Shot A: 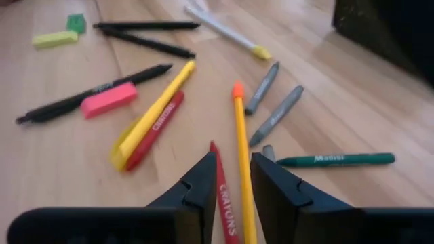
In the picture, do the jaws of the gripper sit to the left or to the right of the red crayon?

Right

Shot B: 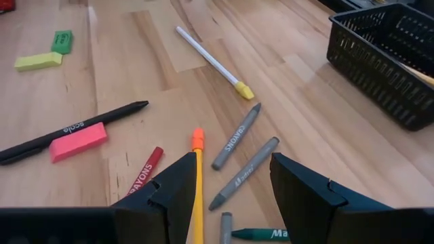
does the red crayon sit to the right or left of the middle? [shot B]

Left

